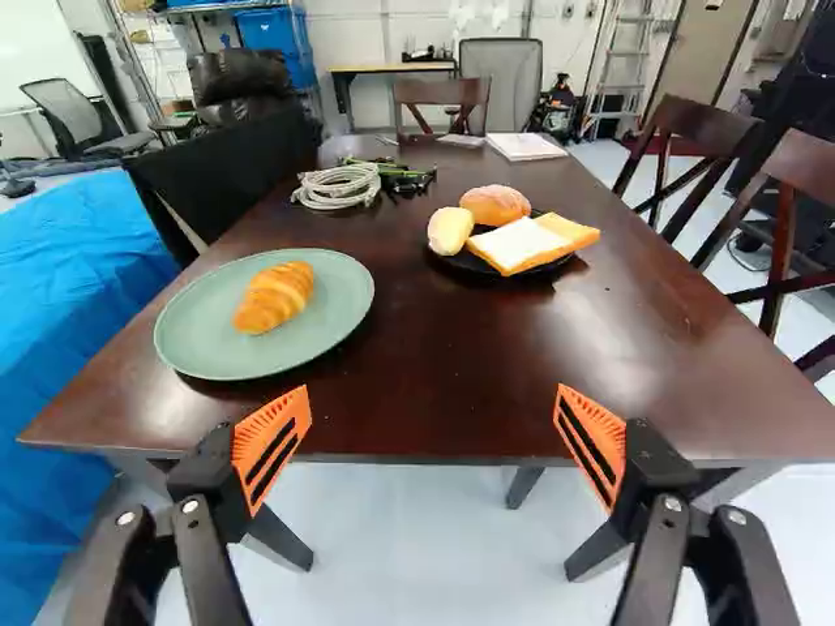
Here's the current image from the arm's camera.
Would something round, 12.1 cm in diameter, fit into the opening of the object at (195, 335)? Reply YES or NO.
YES.
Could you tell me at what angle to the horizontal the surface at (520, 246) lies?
Approximately 10°.
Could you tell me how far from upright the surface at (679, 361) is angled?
Approximately 90°.
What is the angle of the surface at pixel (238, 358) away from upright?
Approximately 85°.
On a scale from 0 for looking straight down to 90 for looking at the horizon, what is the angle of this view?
Approximately 50°.
